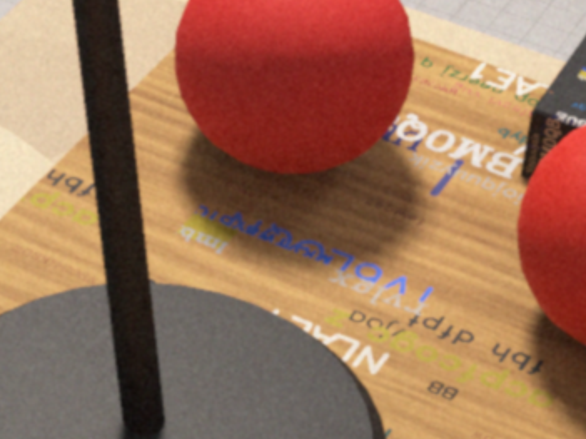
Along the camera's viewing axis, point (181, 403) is 775 mm out.
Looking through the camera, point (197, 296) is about 812 mm away.
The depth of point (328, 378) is 788 mm.
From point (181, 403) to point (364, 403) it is 52 mm.
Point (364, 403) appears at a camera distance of 781 mm.
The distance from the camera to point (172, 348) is 793 mm.
